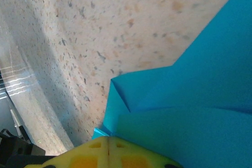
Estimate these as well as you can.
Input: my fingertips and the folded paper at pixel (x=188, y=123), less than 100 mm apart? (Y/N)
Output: Y
